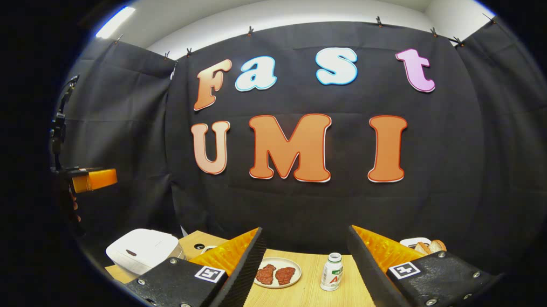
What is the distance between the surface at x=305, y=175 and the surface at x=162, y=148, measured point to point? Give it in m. 0.996 meters
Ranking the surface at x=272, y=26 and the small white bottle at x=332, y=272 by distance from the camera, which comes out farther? the surface at x=272, y=26
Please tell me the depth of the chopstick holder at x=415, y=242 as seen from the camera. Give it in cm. 32.7 centimeters
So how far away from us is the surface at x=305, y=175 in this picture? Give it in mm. 674 millimeters
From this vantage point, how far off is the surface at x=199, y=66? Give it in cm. 87.7 centimeters
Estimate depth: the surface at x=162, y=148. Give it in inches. 40.9 inches
